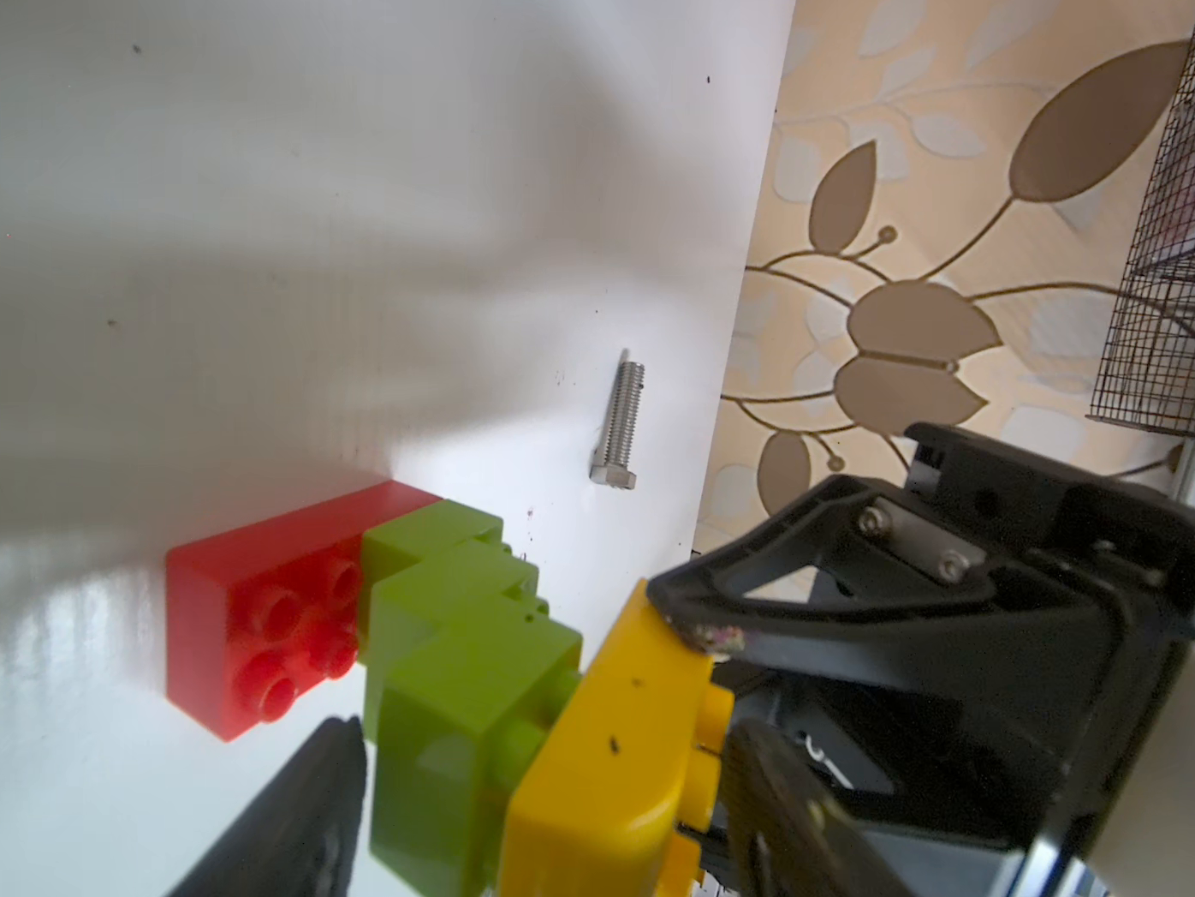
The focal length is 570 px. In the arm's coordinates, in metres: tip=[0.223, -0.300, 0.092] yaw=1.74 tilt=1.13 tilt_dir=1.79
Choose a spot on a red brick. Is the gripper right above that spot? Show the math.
Red brick: pixel (260, 613)
Going straight down, the gripper lands at: (309, 641)
Error right in the image ≈ -0.008 m
Error up in the image ≈ 0.013 m
Image right, in the arm's axes = (cos(yaw), sin(yaw)) = (cos(1.74), sin(1.74)) = (-0.168, 0.986)
Image up, in the arm's axes = (-sin(yaw), cos(yaw)) = (-0.986, -0.168)
Move = error right × image right + error up × image up = -0.008 × (-0.168, 0.986) + 0.013 × (-0.986, -0.168) = (-0.011, -0.010) m
New position = tip + move = (0.223, -0.300) + (-0.011, -0.010) = (0.212, -0.310) m
Length of the move = √((-0.011)² + (-0.010)²) = 0.015 m
Lined up (within 0.02 m)? 0.015 < 0.02, so yes
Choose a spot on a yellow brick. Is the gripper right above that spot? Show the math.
Yellow brick: pixel (607, 756)
Going straight down, the gripper lands at: (309, 641)
Error right in the image ≈ -0.008 m (measured in the arm's xy plane; from this camera angle, the point appears right of the landing spot)
Error up in the image ≈ 0.017 m (measured in the arm's xy plane; from this camera angle, the point appears below the landing spot)
Image right, in the arm's axes = (cos(yaw), sin(yaw)) = (cos(1.74), sin(1.74)) = (-0.168, 0.986)
Image up, in the arm's axes = (-sin(yaw), cos(yaw)) = (-0.986, -0.168)
Move = error right × image right + error up × image up = -0.008 × (-0.168, 0.986) + 0.017 × (-0.986, -0.168) = (-0.015, -0.011) m
New position = tip + move = (0.223, -0.300) + (-0.015, -0.011) = (0.208, -0.311) m
Length of the move = √((-0.015)² + (-0.011)²) = 0.019 m
Lined up (within 0.02 m)? 0.019 < 0.02, so yes
